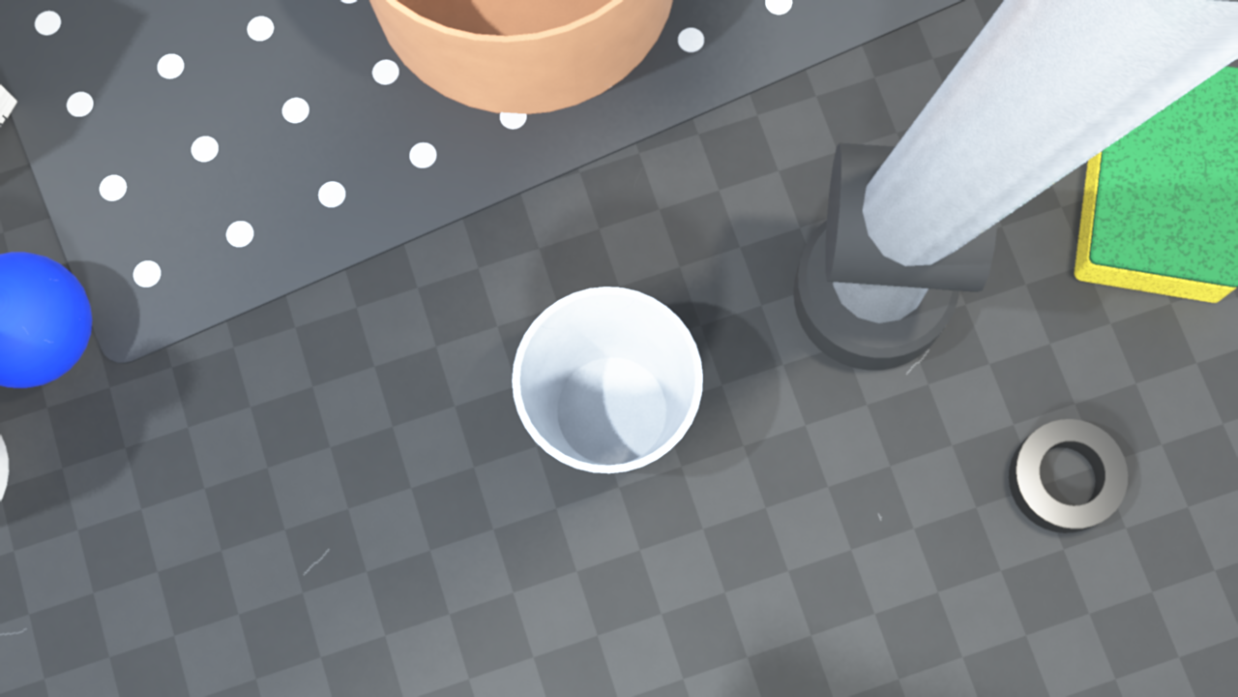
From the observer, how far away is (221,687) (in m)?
0.776

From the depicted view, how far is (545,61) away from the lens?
0.775 metres

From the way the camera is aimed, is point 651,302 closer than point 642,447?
Yes

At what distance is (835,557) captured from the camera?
0.784m

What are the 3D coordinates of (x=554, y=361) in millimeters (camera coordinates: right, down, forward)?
(-31, 6, 776)

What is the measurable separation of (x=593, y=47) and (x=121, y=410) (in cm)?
30.1

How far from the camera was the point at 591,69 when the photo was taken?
0.805 m

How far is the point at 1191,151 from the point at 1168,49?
0.523 meters

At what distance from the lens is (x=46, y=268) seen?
0.771m

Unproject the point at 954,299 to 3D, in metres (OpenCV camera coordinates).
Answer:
(0.164, -0.024, 0.780)

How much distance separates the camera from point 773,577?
0.783 metres

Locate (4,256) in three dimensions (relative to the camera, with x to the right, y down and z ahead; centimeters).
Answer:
(-29.8, -4.5, 77.2)

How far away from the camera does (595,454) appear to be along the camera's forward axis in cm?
79.5

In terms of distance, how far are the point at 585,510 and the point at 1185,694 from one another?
302 millimetres

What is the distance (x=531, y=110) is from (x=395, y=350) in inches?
5.71

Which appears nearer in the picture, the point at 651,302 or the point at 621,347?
the point at 651,302

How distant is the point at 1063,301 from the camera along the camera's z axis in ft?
2.666

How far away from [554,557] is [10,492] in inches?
10.88

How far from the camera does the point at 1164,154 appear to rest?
0.794 metres

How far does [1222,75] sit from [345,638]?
52.0cm

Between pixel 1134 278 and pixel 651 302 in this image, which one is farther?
pixel 1134 278
